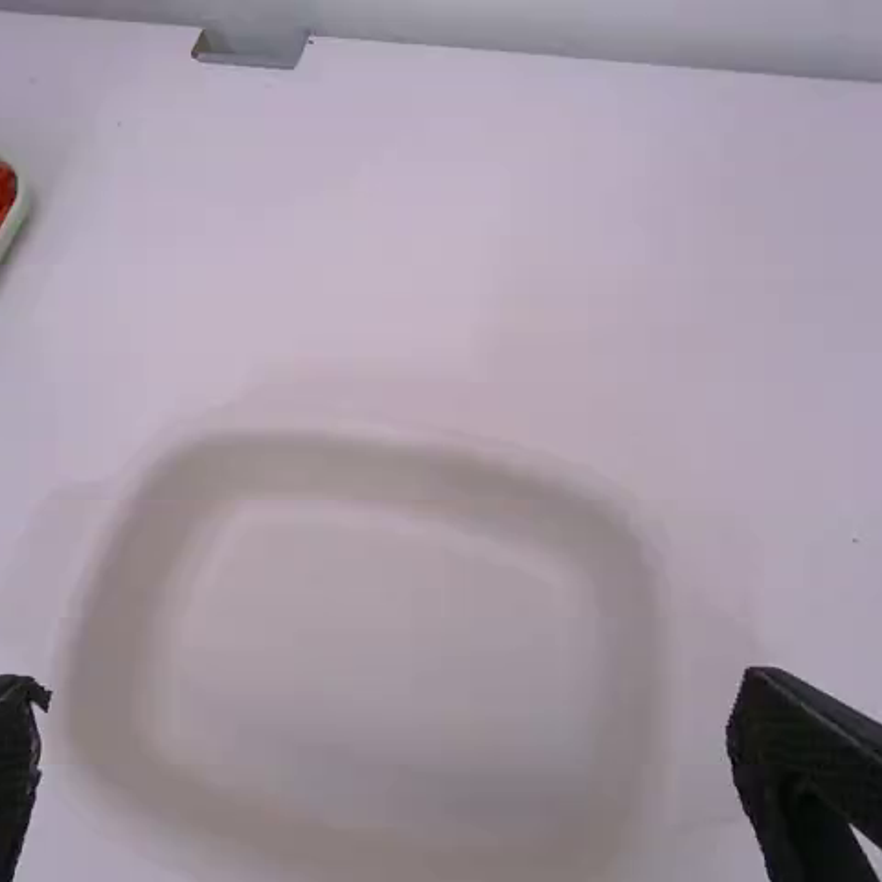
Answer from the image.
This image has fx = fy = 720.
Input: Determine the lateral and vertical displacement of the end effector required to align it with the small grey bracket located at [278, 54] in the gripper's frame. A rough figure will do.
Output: 3 inches left; 4 inches up
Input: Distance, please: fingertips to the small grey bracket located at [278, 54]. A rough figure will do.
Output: 17 inches
